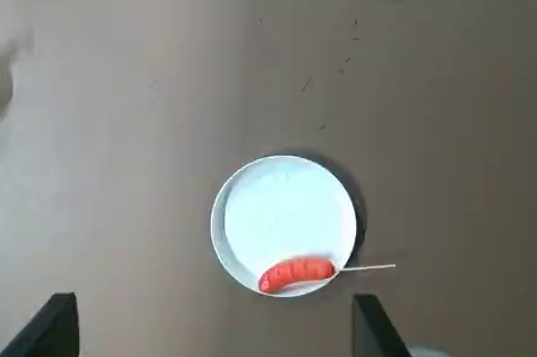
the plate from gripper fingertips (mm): 449
